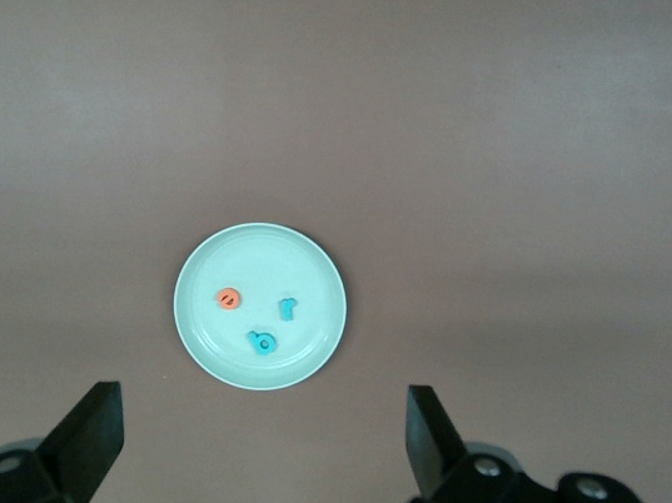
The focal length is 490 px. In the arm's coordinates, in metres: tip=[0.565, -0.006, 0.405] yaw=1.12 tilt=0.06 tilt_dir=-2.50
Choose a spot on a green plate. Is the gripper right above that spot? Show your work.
Green plate: pixel (257, 348)
Spot straight below the gripper: (306, 242)
Error right in the image ≈ -0.062 m
Error up in the image ≈ -0.128 m
Image right, in the arm's axes = (cos(yaw), sin(yaw)) = (cos(1.12), sin(1.12)) = (0.436, 0.900)
Image up, in the arm's axes = (-sin(yaw), cos(yaw)) = (-0.900, 0.436)
Move = error right × image right + error up × image up = -0.062 × (0.436, 0.900) + (-0.128) × (-0.900, 0.436) = (0.088, -0.112) m
New position = tip + move = (0.565, -0.006) + (0.088, -0.112) = (0.653, -0.118) m
Distance to move = √(0.088² + (-0.112)²) = 0.142 m
Lined up (within 0.02 m)? 0.142 ≥ 0.02, so no
